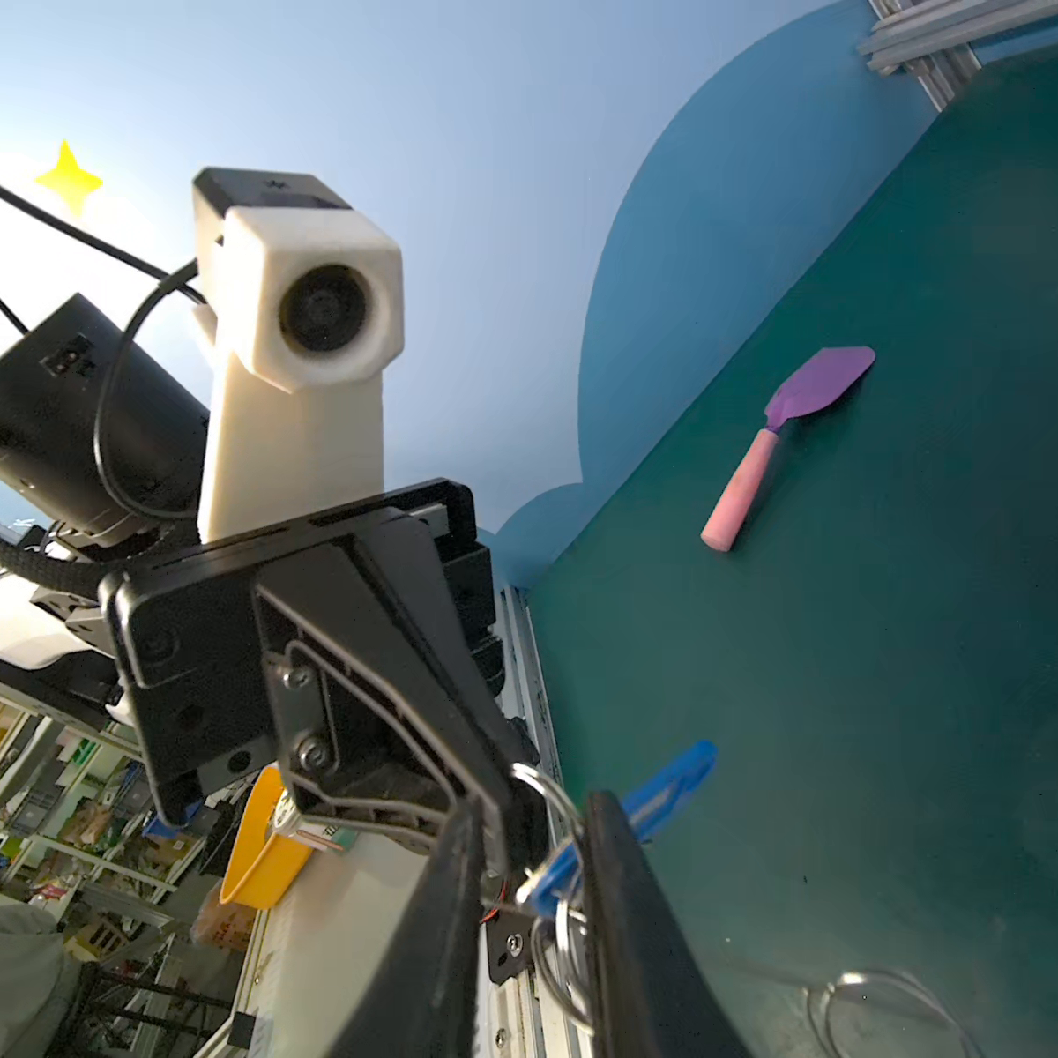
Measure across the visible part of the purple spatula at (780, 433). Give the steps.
True span ≈ 19.7 cm
Edges: (702, 536), (847, 347)
Span in pixels = √((847 - 702)² + (536 - 347)²) = 238 px
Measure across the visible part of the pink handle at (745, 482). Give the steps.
True span ≈ 10.3 cm
Edges: (712, 548), (772, 432)
Span in pixels = √((772 - 712)² + (548 - 432)²) = 131 px
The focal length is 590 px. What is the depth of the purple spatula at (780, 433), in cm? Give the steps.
Distance from the camera = focal length · true span / span in pixels = 590 · 19.7 / 238 = 48.8 cm
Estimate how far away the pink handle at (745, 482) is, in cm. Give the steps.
Distance from the camera = focal length · true span / span in pixels = 590 · 10.3 / 131 = 46.4 cm
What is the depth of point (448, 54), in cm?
56.4
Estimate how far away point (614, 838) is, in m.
0.080
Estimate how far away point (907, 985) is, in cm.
26.0
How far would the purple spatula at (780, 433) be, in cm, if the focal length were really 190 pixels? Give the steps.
Distance from the camera = focal length · true span / span in pixels = 190 · 19.7 / 238 = 15.7 cm
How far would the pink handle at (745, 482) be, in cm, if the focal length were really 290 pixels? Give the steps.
Distance from the camera = focal length · true span / span in pixels = 290 · 10.3 / 131 = 22.8 cm
